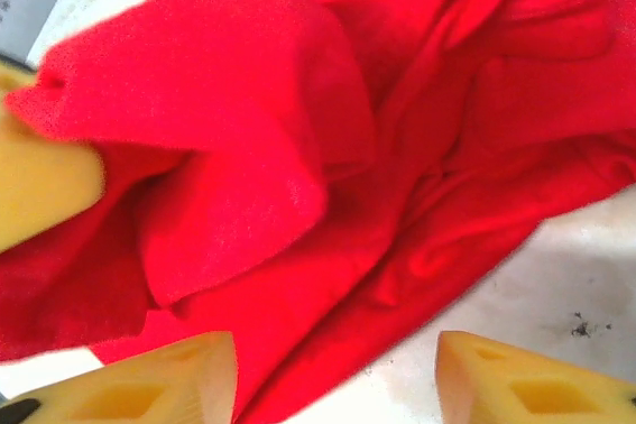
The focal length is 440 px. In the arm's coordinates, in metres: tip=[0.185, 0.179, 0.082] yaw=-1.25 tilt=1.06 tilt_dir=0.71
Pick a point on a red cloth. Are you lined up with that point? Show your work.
Red cloth: pixel (412, 97)
Where the gripper would land, going straight down: (457, 377)
Error right in the picture ≈ 0.017 m (measured in the arm's xy plane; from this camera angle, the point appears left of the landing spot)
Error up in the picture ≈ 0.072 m
Picture right, in the arm's axes = (cos(yaw), sin(yaw)) = (cos(-1.25), sin(-1.25)) = (0.315, -0.949)
Picture up, in the arm's axes = (-sin(yaw), cos(yaw)) = (0.949, 0.315)
Move = error right × picture right + error up × picture up = 0.017 × (0.315, -0.949) + 0.072 × (0.949, 0.315) = (0.074, 0.007) m
Goal = tip + move = (0.185, 0.179) + (0.074, 0.007) = (0.259, 0.186) m
Length of the move = √(0.074² + 0.007²) = 0.074 m
Lined up (within 0.02 m)? 0.074 ≥ 0.02, so no
